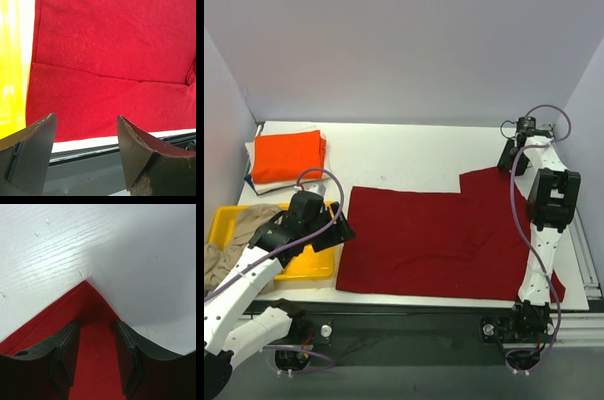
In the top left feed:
(1) Guess how far the red cloth at (x=125, y=61) is from the lens. A rough figure will do.
Solution: 0.31 m
(2) Checking alignment with the red cloth at (x=125, y=61): does the arm go left or right?
Solution: right
